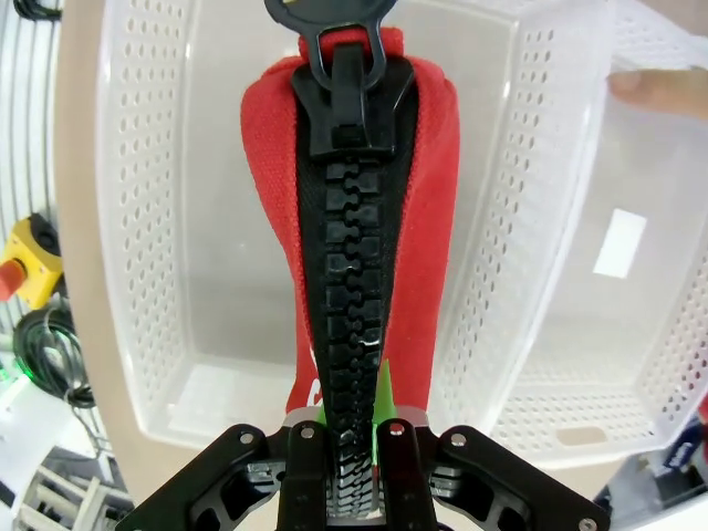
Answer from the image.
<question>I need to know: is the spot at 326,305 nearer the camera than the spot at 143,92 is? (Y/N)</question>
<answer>Y</answer>
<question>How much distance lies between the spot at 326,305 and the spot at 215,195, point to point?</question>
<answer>around 0.167m</answer>
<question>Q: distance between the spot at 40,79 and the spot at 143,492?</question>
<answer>around 0.476m</answer>
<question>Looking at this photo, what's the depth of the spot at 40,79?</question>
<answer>around 0.293m</answer>
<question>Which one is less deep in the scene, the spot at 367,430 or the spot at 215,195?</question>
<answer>the spot at 367,430</answer>
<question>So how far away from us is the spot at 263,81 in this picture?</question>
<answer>around 0.097m</answer>
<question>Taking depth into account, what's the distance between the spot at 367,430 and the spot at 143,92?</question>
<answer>around 0.179m</answer>
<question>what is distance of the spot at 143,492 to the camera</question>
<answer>around 0.372m</answer>
